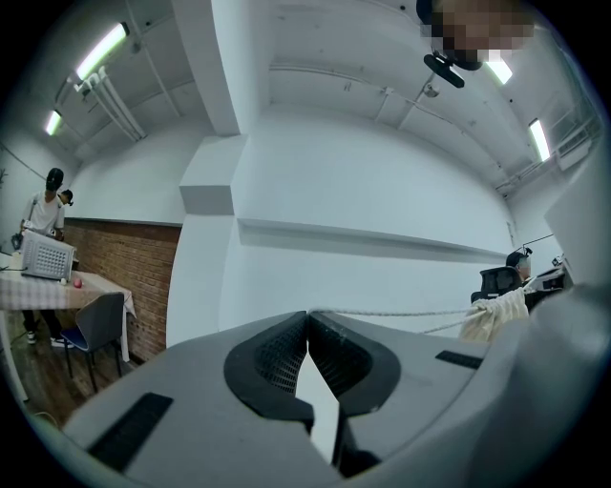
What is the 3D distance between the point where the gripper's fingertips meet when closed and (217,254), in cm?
92.2

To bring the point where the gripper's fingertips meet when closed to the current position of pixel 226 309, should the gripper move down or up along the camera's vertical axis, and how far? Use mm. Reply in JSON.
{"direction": "down", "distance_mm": 387}

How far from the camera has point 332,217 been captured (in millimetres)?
1022

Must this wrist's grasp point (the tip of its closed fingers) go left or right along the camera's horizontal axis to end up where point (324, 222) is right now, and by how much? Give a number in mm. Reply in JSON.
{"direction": "right", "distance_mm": 125}

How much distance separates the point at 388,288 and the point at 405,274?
0.228m

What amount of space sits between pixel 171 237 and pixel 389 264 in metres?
1.923

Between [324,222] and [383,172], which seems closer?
[324,222]

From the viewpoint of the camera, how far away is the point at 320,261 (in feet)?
3.551

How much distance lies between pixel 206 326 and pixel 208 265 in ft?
1.260

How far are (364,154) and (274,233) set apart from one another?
1.148 m

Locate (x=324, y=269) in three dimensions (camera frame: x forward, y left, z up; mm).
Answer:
(1070, -142, -203)

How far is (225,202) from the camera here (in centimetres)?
86.2

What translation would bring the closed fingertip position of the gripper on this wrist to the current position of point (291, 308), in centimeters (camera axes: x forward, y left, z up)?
(86.5, 10.4, -41.7)

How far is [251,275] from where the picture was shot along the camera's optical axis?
39.65 inches

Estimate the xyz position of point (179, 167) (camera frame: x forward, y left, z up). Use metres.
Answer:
(1.041, 1.200, 0.723)

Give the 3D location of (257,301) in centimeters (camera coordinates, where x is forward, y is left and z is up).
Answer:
(96.4, 34.0, -42.4)

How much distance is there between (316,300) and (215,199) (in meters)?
0.987

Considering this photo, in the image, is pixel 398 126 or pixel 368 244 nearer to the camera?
pixel 368 244

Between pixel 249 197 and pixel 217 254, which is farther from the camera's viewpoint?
pixel 249 197

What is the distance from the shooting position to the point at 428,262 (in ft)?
3.850

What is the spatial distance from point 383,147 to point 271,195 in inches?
53.14

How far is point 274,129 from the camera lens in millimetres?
1226

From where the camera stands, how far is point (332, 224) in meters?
1.009

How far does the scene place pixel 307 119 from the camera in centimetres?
131.5

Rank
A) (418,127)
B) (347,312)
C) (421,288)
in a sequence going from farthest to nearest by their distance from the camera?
(418,127) → (421,288) → (347,312)

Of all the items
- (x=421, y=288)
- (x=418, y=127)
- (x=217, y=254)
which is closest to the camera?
(x=217, y=254)

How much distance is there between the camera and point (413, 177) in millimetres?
1251
